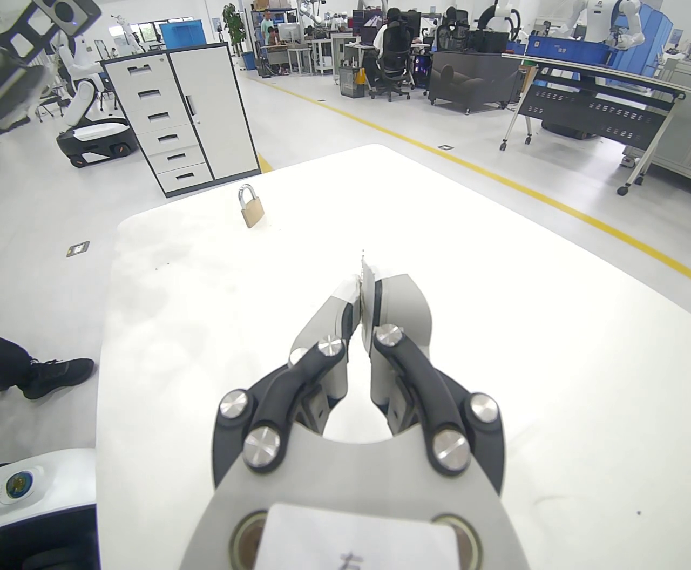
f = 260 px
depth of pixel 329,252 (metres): 0.37
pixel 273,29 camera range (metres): 4.83
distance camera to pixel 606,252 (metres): 1.37
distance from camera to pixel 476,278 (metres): 0.32
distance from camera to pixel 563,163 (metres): 2.28
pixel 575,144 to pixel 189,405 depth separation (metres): 2.45
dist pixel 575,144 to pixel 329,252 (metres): 3.65
